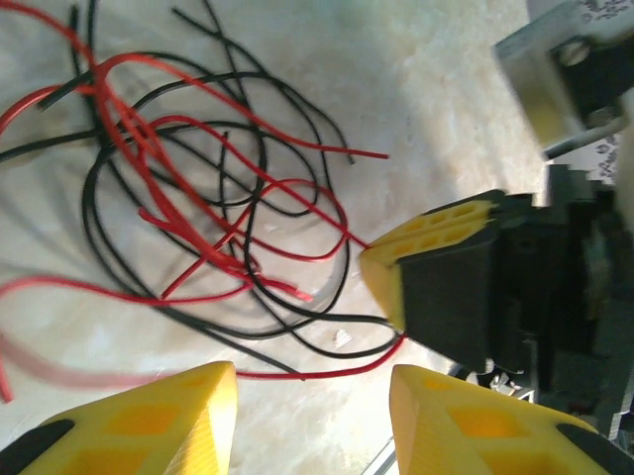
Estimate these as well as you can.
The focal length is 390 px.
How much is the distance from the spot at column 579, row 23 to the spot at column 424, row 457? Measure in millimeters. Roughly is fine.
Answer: About 113mm
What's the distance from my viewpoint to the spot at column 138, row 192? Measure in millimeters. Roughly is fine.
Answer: About 190mm
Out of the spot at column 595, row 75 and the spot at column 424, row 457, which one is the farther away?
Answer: The spot at column 595, row 75
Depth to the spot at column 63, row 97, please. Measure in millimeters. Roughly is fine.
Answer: About 170mm
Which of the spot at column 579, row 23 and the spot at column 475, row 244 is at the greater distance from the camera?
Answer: The spot at column 475, row 244
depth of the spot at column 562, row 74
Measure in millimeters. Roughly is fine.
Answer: About 107mm
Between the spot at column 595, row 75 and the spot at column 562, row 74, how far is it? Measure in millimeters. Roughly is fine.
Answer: About 8mm
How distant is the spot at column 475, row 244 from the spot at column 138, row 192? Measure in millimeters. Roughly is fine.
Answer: About 154mm
